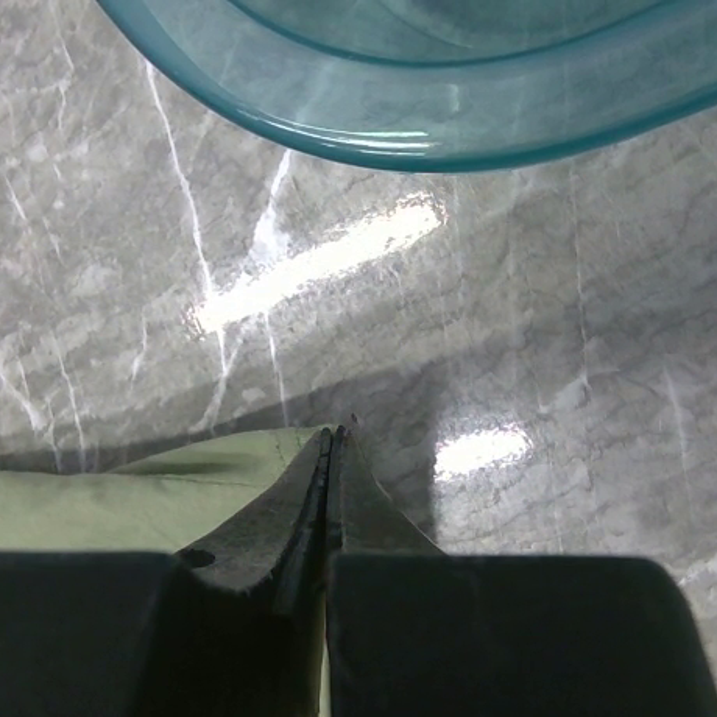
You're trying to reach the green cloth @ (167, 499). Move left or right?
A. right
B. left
B
